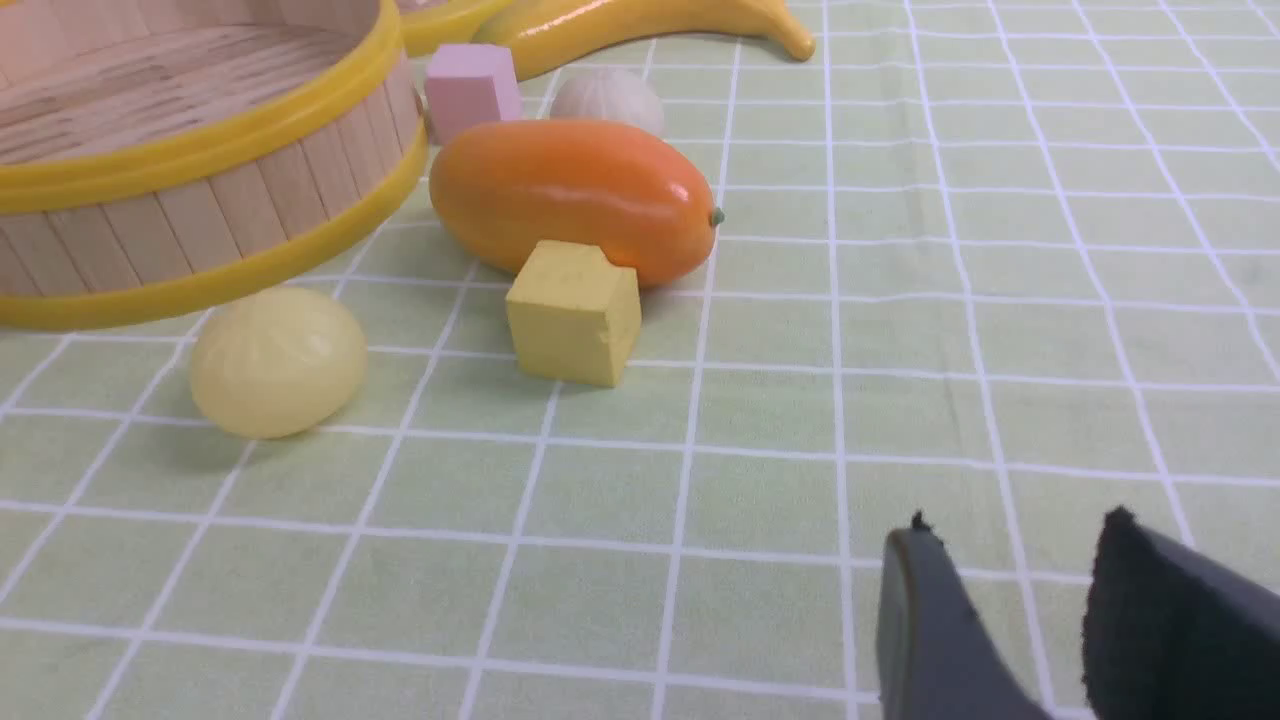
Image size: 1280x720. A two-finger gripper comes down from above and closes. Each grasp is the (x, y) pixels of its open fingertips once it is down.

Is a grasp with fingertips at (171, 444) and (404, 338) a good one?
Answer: Yes

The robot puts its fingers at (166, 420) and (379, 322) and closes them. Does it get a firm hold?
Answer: Yes

